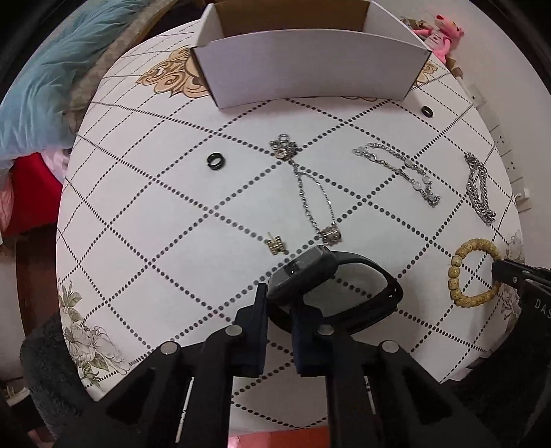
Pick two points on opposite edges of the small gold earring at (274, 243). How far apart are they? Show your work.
True size ~ 1.4 cm
Opposite edges: (268, 233), (280, 252)
Size in the image = sqrt((280 - 268)**2 + (252 - 233)**2) = 22 px
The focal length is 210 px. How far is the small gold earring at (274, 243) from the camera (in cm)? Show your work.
Distance from the camera = focal length * true size / size in the image = 210 * 1.4 / 22 = 13.4 cm
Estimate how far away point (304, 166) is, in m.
0.143
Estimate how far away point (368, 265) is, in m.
0.129
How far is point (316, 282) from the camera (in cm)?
9.6
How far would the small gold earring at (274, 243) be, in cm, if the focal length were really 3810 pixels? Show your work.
Distance from the camera = focal length * true size / size in the image = 3810 * 1.4 / 22 = 242.5 cm
